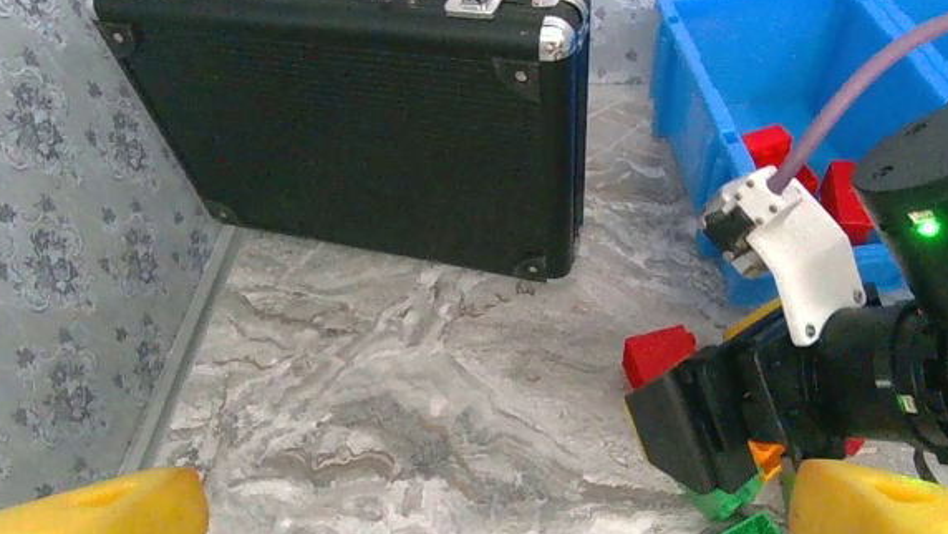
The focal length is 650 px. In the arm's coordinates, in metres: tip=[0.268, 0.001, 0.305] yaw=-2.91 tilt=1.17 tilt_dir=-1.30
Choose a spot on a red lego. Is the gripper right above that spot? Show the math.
Red lego: at (652, 354)
Going straight down, the gripper lands: below the image
Error right in the image ≈ 0.076 m
Error up in the image ≈ 0.184 m
Image right, in the arm's axes = (cos(yaw), sin(yaw)) = (cos(-2.91), sin(-2.91)) = (-0.973, -0.230)
Image up, in the arm's axes = (-sin(yaw), cos(yaw)) = (0.230, -0.973)
Move = error right · image right + error up · image up = 0.076 · (-0.973, -0.230) + 0.184 · (0.230, -0.973) = (-0.032, -0.197) m
Goal = tip + move = (0.268, 0.001) + (-0.032, -0.197) = (0.236, -0.196) m
Length of the move = √((-0.032)² + (-0.197)²) = 0.200 m
Lined up (within 0.02 m)? 0.200 ≥ 0.02, so no
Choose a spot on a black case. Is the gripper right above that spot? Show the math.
Black case: at (347, 97)
Going straight down, the gripper lands: below the image
Error right in the image ≈ -0.095 m
Error up in the image ≈ 0.281 m
Image right, in the arm's axes = (cos(yaw), sin(yaw)) = (cos(-2.91), sin(-2.91)) = (-0.973, -0.230)
Image up, in the arm's axes = (-sin(yaw), cos(yaw)) = (0.230, -0.973)
Move = error right · image right + error up · image up = -0.095 · (-0.973, -0.230) + 0.281 · (0.230, -0.973) = (0.157, -0.252) m
Goal = tip + move = (0.268, 0.001) + (0.157, -0.252) = (0.425, -0.251) m
Length of the move = √(0.157² + (-0.252)²) = 0.297 m
Lined up (within 0.02 m)? 0.297 ≥ 0.02, so no
